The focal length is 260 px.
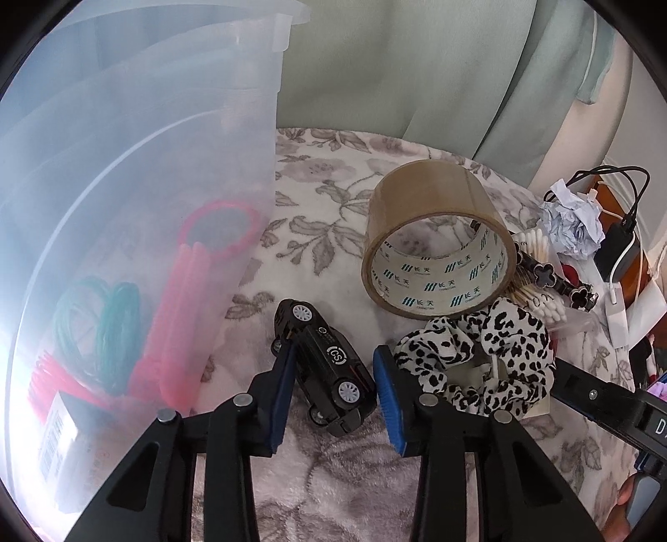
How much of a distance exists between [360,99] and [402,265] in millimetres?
238

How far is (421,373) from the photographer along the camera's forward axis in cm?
10.9

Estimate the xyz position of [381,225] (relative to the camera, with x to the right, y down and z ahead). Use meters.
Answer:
(0.022, -0.028, 0.115)

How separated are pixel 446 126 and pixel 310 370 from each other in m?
0.323

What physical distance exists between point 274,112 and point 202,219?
0.289ft

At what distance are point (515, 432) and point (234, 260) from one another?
0.164 meters

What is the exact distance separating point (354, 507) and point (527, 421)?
11.9 centimetres

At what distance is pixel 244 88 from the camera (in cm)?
8.3

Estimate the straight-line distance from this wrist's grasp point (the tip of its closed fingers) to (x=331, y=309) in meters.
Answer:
0.033

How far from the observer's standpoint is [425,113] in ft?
0.811

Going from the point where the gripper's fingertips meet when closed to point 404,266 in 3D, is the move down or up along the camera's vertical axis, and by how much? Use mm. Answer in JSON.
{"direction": "up", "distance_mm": 49}

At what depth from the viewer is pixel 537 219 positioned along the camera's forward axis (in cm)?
25.4

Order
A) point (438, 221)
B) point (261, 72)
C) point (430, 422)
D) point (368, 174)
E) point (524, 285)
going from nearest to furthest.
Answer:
point (430, 422)
point (261, 72)
point (524, 285)
point (438, 221)
point (368, 174)

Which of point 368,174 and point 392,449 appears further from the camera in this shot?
point 368,174

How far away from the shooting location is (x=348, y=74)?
0.230 metres

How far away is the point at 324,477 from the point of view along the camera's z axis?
99mm

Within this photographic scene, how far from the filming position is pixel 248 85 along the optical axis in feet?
0.278

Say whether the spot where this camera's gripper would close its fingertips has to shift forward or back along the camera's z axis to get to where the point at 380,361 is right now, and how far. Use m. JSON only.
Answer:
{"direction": "back", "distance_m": 0.027}

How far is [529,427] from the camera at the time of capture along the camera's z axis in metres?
0.110

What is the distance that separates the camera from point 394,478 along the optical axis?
99 millimetres

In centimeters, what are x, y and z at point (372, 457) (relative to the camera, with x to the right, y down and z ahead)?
(1.9, 8.5, 10.6)

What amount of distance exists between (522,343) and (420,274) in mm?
89

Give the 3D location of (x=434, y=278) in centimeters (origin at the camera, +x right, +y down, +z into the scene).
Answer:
(7.1, -0.6, 17.0)

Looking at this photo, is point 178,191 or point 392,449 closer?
point 178,191

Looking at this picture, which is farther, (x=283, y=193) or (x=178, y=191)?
(x=283, y=193)

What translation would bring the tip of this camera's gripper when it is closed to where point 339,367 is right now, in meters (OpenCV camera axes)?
(0.003, -0.002, -0.029)

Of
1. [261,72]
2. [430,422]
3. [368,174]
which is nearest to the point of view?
[430,422]
